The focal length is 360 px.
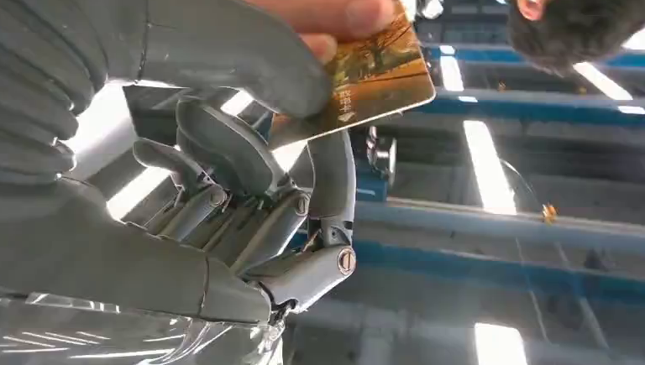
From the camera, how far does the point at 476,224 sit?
2154 mm

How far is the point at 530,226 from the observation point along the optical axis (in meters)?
2.022

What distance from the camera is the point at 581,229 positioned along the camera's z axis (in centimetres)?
192.9

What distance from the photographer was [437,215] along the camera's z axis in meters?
2.220

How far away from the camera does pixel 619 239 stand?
1.871 m

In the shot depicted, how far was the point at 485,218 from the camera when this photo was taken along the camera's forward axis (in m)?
2.108

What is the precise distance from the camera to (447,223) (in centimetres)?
222.6

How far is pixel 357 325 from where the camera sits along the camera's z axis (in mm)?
2053
